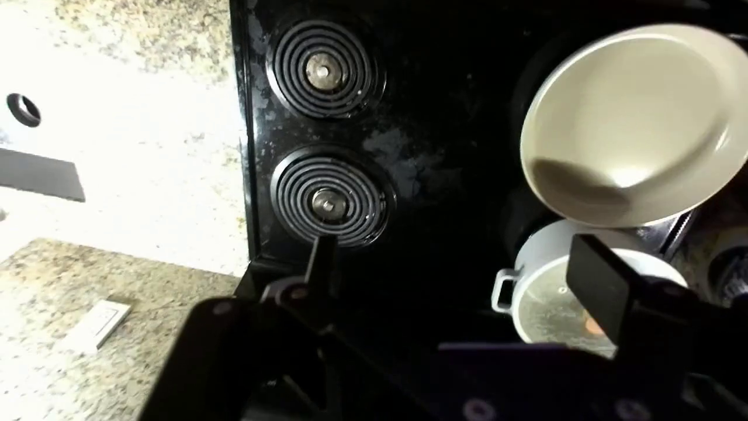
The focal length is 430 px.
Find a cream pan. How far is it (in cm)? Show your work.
Position in the image: (630, 117)
Edge pixels: (633, 28), (633, 227)
Size in pixels = 227 − 28 = 199 px
Actual size ≈ 28.3 cm
Distance = focal length × actual size ÷ size in pixels = 430 × 28.3 ÷ 199 = 61.2 cm
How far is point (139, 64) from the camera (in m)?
0.738
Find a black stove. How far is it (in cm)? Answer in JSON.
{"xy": [444, 145], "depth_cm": 67.7}
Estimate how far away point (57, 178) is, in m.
0.900
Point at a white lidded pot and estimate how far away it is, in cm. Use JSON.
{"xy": [537, 256], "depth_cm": 66.9}
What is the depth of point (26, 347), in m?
0.768
